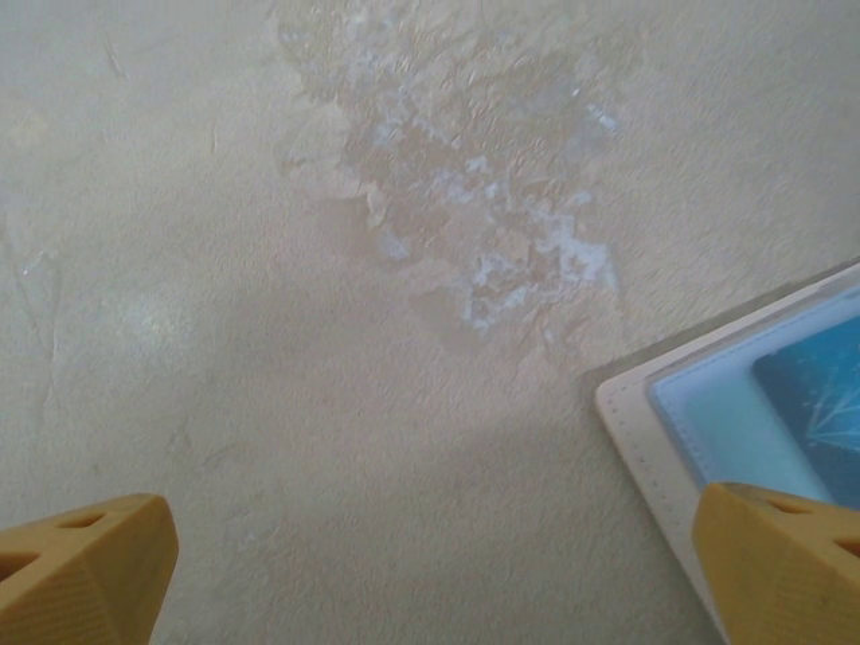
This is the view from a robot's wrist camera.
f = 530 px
Compute the x-y correction (gripper frame, no approach) needed to point the gripper at the card at [820, 403]. Report lengths in m.
0.086 m right, then 0.005 m up

How far does the hand need to go straight ahead to be even with the card at [820, 403] (m)?
0.025 m

